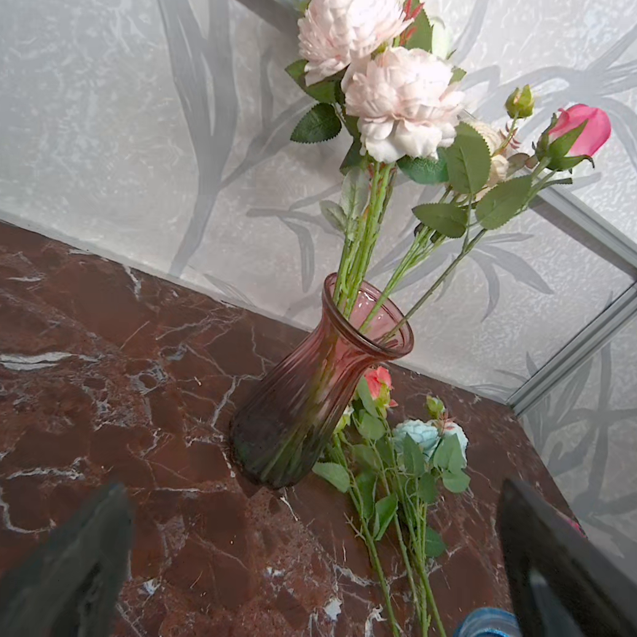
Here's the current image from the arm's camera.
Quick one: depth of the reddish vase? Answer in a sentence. From the viewpoint of this photo, the reddish vase is 41.0 cm away.
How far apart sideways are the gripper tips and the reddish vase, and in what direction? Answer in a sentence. The side-to-side move that centers the gripper on the reddish vase is 2.5 cm to the left.
